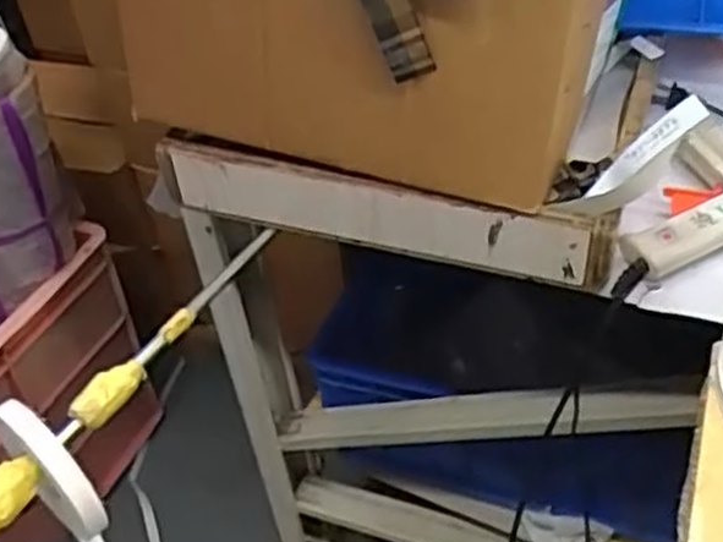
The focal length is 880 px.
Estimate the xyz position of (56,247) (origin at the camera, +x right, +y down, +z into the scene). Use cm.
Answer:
(-41.4, -3.4, 125.2)

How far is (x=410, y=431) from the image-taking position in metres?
1.034

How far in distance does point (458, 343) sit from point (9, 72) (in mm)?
696

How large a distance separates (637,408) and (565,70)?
0.389 metres

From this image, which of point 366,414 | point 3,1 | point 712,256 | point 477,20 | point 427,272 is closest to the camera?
point 477,20

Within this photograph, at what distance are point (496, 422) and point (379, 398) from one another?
0.620ft

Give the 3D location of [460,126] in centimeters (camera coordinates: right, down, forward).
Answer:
(7.7, -11.2, 67.4)

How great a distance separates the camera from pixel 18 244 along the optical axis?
48.06 inches

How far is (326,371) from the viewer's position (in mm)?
1108

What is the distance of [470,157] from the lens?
680 mm

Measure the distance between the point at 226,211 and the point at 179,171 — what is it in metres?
0.053

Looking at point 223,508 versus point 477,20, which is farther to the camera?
point 223,508

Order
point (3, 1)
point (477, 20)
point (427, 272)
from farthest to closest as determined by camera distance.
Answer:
point (3, 1) > point (427, 272) > point (477, 20)

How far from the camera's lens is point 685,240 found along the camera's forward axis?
27.55 inches

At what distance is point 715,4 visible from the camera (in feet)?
2.784

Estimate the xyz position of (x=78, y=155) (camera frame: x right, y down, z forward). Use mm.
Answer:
(-453, -187, 1462)

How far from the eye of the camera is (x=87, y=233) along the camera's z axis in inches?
53.10

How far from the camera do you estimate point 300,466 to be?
1290 millimetres

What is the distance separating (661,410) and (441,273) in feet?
1.505

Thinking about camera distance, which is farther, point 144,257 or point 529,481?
point 144,257

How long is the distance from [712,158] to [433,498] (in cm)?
63.1

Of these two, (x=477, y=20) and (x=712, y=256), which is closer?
(x=477, y=20)

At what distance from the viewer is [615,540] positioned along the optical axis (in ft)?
3.540
